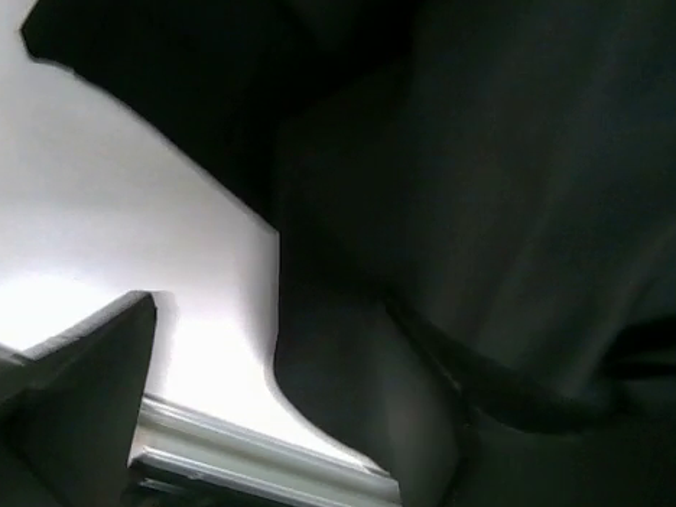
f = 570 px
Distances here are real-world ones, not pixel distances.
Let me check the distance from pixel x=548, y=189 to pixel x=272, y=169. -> approximately 82 millimeters
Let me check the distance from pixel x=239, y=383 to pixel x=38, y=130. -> approximately 135 millimeters
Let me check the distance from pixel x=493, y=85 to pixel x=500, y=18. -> approximately 17 millimeters
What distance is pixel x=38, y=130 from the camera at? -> approximately 148 millimeters
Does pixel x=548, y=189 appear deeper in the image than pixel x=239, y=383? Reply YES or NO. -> NO
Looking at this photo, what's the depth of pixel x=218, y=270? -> approximately 193 millimeters
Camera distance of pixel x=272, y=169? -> approximately 158 millimeters
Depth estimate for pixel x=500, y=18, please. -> approximately 129 millimeters
